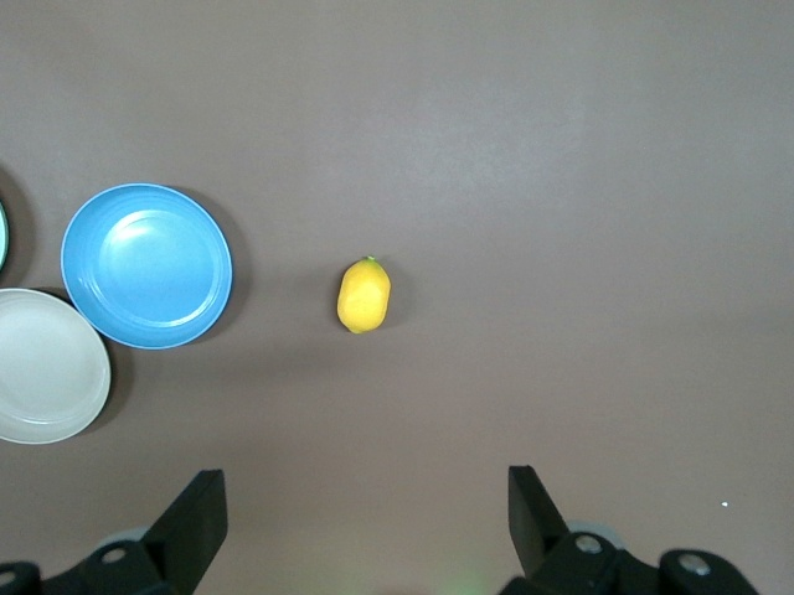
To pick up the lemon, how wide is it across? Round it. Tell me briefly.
About 0.06 m.
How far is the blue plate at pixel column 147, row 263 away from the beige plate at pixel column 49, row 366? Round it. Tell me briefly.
~0.18 m
